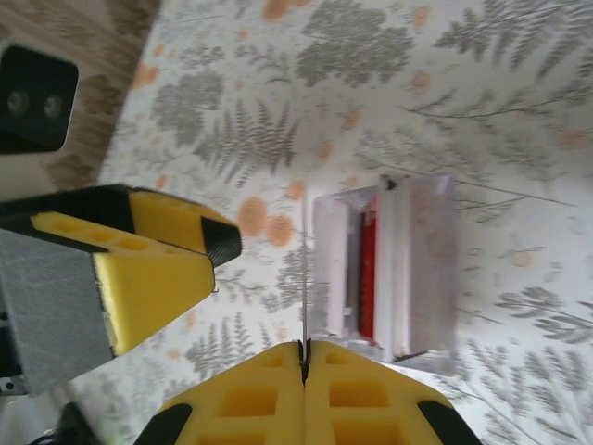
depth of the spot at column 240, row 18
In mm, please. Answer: 432 mm
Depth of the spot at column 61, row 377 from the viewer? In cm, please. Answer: 11.8 cm
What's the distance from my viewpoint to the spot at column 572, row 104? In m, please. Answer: 0.216 m
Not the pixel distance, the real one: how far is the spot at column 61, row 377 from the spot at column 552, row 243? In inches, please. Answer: 9.7 in
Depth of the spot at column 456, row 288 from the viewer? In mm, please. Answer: 235 mm
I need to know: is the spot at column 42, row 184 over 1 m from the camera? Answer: no
